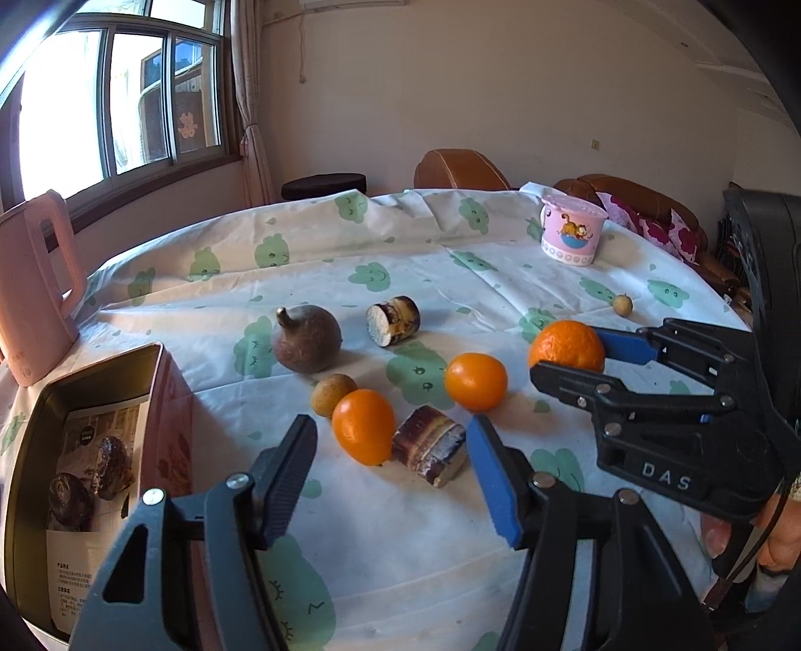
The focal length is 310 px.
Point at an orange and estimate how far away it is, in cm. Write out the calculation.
Pixel: (476, 380)
Opposite edges: (444, 382), (507, 382)
Size in the image = 507 - 444 = 63 px
Actual size ≈ 3.8 cm
Depth = focal length · actual size / size in the image = 310 · 3.8 / 63 = 18.7 cm
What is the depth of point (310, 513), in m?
0.13
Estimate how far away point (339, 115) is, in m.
1.88
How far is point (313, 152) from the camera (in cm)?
205.4
